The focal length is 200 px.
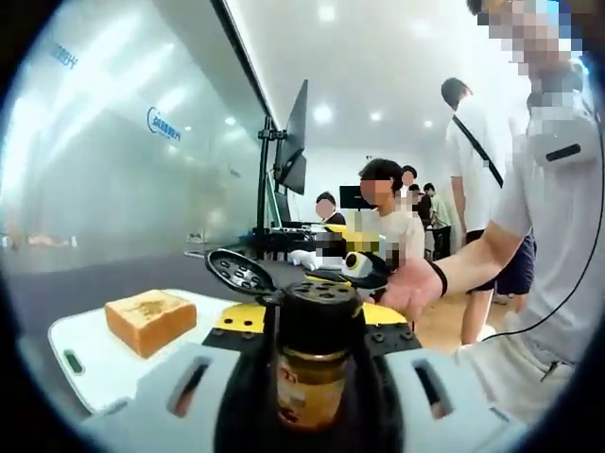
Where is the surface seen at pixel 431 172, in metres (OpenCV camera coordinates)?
(2.221, -0.828, 3.033)

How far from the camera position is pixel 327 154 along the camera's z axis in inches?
142.25

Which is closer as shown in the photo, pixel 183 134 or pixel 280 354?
pixel 280 354

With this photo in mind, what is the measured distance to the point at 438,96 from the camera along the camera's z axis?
1.70m

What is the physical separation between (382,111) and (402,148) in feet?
4.07

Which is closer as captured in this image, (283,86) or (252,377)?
(252,377)

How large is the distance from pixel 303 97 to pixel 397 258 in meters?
0.77

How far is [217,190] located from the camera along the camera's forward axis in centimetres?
128.2

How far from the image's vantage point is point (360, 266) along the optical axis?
0.869 feet

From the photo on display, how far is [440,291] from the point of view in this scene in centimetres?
23.6

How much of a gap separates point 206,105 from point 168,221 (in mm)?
724

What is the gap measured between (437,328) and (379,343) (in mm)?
2066

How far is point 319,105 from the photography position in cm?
225.7

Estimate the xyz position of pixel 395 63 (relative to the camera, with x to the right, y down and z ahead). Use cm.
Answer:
(85.5, -151.0, 137.0)

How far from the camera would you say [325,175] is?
11.805 feet

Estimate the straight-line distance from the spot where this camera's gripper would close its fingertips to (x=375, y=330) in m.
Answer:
0.06

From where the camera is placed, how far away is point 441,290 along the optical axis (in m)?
0.24

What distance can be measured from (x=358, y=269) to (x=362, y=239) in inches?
2.29

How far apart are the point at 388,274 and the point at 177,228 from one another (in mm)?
944

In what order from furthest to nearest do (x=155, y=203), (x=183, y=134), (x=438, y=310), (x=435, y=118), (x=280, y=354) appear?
(x=435, y=118) → (x=438, y=310) → (x=183, y=134) → (x=155, y=203) → (x=280, y=354)

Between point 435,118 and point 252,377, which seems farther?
point 435,118

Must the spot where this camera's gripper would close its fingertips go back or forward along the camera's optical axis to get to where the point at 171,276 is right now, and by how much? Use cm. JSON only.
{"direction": "forward", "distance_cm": 26.8}

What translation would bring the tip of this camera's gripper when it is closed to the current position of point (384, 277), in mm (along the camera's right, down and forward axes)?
(110, 34, 134)

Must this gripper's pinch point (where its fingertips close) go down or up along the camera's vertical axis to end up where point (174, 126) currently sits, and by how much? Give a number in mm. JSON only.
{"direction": "up", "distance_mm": 476}

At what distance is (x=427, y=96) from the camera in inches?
69.31

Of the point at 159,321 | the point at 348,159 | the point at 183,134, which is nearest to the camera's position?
the point at 159,321

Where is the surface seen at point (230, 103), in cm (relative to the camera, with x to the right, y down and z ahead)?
(-60.5, -89.4, 128.3)
